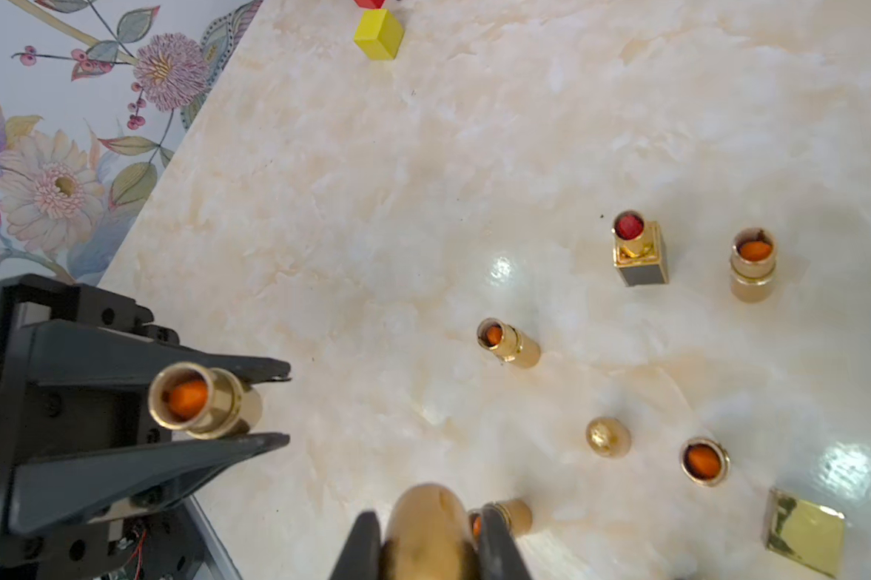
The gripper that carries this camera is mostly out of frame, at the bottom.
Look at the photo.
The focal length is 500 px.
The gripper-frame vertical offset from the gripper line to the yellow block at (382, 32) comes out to 6.1 cm up.
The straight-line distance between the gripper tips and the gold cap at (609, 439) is 17.1 cm.
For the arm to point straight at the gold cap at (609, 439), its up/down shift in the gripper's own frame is 9.0 cm down.
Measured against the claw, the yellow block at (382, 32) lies left.
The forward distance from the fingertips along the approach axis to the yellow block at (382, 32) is 41.3 cm.
